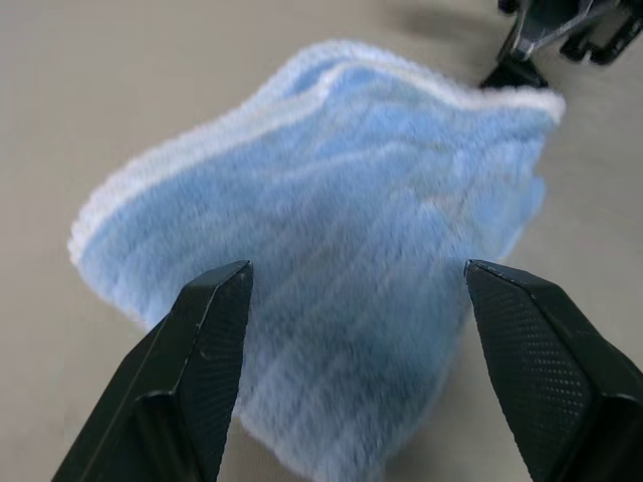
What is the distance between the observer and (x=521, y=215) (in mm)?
145

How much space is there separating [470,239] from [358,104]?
0.073 m

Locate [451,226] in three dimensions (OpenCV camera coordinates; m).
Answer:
(0.039, -0.005, 0.120)

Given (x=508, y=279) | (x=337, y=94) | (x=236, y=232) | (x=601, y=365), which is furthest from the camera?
(x=337, y=94)

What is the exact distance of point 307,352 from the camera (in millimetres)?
98

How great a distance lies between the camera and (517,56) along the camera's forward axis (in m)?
0.124

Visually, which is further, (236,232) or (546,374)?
(236,232)

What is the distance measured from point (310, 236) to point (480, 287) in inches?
1.91

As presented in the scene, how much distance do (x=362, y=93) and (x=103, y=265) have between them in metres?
0.115

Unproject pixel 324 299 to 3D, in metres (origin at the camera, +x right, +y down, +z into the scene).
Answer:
(0.001, 0.015, 0.106)

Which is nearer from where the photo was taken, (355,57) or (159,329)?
(159,329)

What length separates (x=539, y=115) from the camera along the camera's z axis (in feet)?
0.463

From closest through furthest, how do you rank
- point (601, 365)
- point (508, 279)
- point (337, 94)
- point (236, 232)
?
point (601, 365) → point (508, 279) → point (236, 232) → point (337, 94)

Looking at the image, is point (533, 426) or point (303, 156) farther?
point (303, 156)

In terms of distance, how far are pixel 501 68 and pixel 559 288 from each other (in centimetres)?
14.4

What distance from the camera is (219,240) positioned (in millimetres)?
111

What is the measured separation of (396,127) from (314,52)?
5.9 cm

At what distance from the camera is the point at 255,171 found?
129 mm

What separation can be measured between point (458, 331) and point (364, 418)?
39 mm

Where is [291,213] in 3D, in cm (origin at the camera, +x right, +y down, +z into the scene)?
(-0.9, -0.9, 12.0)

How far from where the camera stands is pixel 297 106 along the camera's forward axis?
6.13 inches

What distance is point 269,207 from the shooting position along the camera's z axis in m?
0.121

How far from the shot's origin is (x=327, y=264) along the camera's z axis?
4.40 inches
